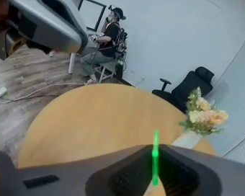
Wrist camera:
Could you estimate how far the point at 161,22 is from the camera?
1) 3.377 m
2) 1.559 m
2
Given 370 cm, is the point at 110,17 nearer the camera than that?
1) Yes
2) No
1
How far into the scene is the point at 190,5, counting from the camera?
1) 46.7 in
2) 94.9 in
1
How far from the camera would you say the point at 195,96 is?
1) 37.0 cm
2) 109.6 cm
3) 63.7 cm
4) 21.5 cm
1
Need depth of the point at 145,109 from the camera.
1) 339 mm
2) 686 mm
2
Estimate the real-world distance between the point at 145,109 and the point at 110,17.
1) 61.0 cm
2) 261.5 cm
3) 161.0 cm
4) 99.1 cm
3
